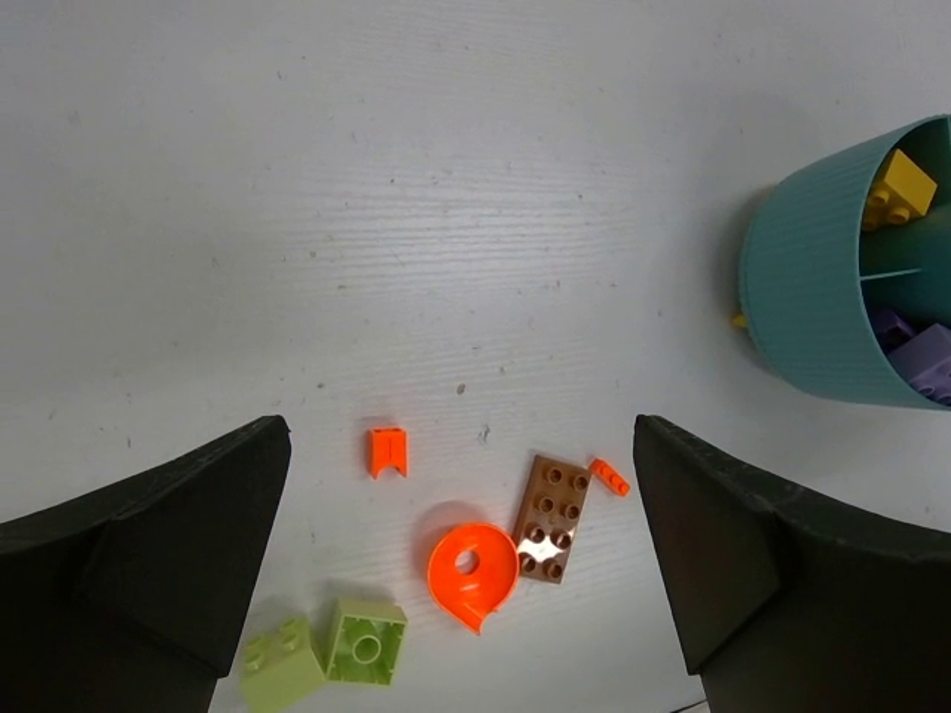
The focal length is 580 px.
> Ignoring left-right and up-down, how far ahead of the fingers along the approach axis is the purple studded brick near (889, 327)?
4.4in
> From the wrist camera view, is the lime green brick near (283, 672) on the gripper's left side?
yes
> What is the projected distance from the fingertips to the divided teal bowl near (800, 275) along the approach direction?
5.5in
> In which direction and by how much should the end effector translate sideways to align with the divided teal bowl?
right by 6.7in
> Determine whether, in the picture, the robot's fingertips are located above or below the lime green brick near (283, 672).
above
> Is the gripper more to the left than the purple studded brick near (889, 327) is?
yes
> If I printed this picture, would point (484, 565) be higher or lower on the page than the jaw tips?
lower
